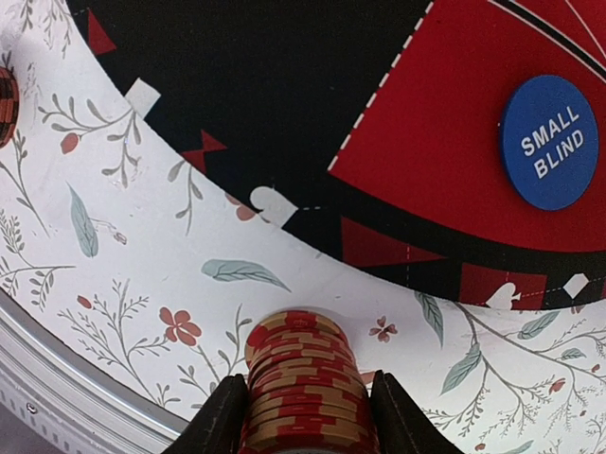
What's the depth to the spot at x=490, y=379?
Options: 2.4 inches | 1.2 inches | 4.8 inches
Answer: 4.8 inches
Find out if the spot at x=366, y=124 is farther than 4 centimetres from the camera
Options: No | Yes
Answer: Yes
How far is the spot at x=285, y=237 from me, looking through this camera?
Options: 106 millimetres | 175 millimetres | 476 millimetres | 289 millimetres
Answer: 106 millimetres
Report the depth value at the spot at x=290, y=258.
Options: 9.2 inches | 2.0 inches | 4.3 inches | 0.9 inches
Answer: 4.3 inches
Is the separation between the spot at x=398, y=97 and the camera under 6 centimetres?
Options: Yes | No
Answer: No
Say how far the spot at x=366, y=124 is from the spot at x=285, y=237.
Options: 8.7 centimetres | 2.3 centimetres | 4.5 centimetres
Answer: 4.5 centimetres
